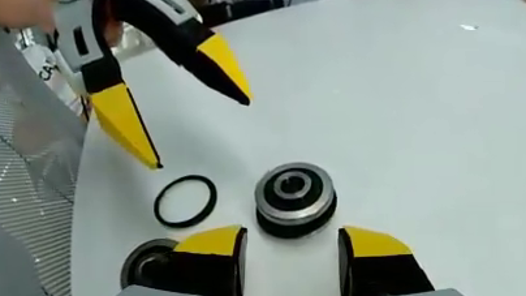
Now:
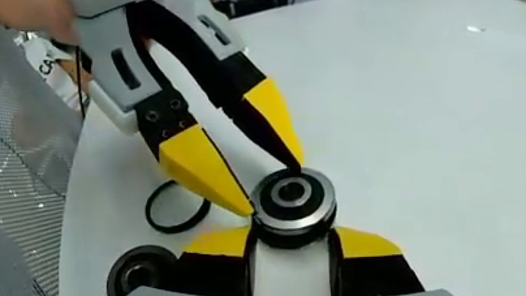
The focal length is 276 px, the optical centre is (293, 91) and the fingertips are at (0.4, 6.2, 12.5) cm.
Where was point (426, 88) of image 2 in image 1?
[420, 85]
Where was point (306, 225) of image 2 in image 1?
[306, 215]
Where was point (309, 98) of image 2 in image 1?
[306, 97]
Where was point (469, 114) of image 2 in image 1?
[463, 109]
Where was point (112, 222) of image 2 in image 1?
[121, 220]
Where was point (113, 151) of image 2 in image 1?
[120, 155]
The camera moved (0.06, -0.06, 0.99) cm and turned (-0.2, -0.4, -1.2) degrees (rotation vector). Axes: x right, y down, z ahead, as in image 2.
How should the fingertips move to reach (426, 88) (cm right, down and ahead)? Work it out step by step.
Same point in image 1: (420, 85)
Lens distortion: too large to triangulate
Depth ≈ 24.2 cm
Right of the camera ≈ 12.7 cm
Down from the camera ≈ -0.4 cm
Offset = (right, down, depth) - fingertips = (12.7, -0.4, 24.2) - (0.4, 6.2, 12.5) = (12.3, -6.6, 11.7) cm
Is that point where the fingertips would close? no
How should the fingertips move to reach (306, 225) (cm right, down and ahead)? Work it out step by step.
Same point in image 1: (306, 215)
Lens distortion: too large to triangulate
Depth ≈ 11.2 cm
Right of the camera ≈ 0.6 cm
Down from the camera ≈ 5.9 cm
Offset = (right, down, depth) - fingertips = (0.6, 5.9, 11.2) - (0.4, 6.2, 12.5) = (0.2, -0.3, -1.3) cm
Is that point where the fingertips would close? yes
